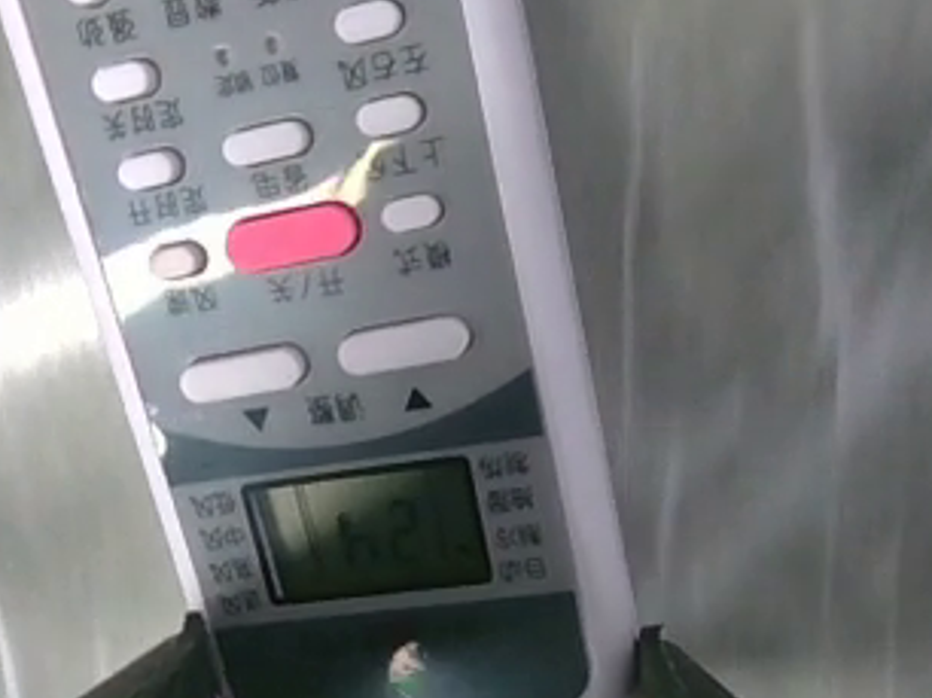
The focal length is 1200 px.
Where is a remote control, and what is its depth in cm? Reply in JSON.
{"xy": [263, 7], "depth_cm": 11.2}
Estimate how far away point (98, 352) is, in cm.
15.4
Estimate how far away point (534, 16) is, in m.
0.13
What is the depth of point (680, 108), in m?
0.13
